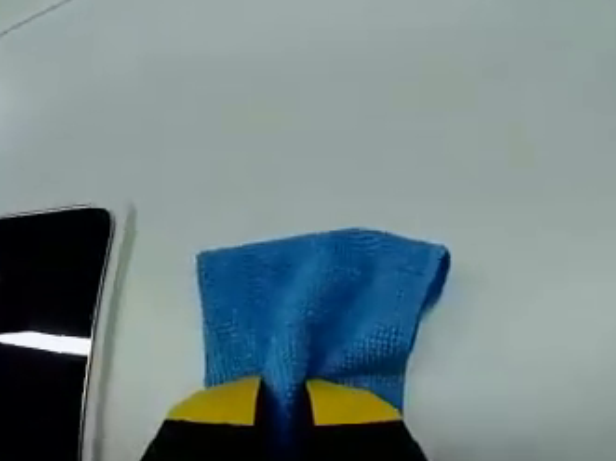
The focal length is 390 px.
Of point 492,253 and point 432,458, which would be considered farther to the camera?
point 492,253

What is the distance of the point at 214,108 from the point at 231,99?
10 mm

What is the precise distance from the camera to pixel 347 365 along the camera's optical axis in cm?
11.4

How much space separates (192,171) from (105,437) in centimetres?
12.8

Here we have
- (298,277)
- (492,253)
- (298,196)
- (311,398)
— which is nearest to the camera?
(311,398)

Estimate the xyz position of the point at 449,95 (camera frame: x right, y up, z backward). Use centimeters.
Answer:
(7.2, 6.6, -18.0)

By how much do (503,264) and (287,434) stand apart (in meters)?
0.101

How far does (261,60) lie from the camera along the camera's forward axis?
8.28 inches

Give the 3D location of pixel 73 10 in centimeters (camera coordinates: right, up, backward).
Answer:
(-24.0, 23.0, -30.8)

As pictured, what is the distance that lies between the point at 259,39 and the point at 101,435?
0.754ft

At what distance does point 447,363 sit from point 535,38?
0.655 ft

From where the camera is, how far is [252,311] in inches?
4.91

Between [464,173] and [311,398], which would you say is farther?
[464,173]

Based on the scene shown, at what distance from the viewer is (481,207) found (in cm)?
15.3

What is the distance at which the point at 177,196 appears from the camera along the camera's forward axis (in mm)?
175

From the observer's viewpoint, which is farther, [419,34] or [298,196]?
[419,34]

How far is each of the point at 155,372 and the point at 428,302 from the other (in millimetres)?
106

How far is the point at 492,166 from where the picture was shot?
160mm

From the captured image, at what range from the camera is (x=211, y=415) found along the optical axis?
87 millimetres

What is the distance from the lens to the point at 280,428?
0.100 metres

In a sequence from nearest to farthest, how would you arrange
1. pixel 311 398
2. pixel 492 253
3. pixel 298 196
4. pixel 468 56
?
pixel 311 398, pixel 492 253, pixel 298 196, pixel 468 56

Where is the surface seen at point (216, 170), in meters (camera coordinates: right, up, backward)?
(-0.042, 0.028, -0.179)

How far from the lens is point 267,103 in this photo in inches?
7.60
